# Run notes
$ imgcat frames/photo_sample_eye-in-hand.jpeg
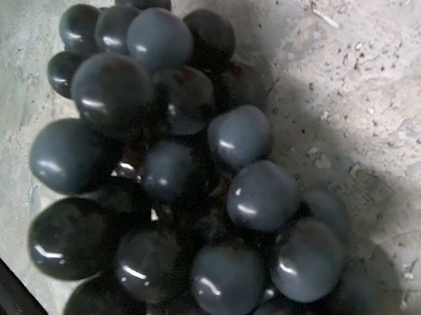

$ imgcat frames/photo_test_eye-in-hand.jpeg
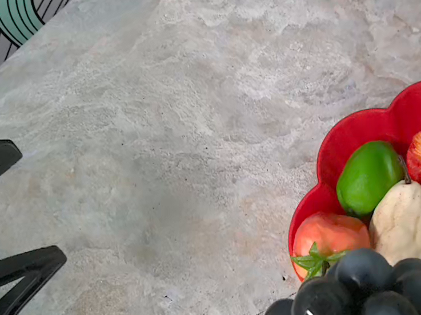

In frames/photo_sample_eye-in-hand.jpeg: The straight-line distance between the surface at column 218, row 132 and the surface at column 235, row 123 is 0.5cm.
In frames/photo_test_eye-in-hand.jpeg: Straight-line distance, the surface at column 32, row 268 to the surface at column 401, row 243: 22.4cm.
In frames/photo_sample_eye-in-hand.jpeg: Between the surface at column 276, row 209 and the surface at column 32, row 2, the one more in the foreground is the surface at column 276, row 209.
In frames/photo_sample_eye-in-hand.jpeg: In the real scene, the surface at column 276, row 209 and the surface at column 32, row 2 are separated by 25.2cm, point to point.
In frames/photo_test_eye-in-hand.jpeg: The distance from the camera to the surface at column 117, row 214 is 43.6cm.
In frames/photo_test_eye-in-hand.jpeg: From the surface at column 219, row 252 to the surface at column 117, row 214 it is 11.9cm.
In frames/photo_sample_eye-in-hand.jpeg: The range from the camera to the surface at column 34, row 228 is 11.0cm.
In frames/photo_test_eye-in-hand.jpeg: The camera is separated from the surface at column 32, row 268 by 23.1cm.
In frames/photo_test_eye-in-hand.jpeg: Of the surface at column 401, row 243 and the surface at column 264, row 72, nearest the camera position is the surface at column 401, row 243.
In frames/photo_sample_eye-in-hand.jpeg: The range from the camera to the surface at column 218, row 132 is 10.1cm.
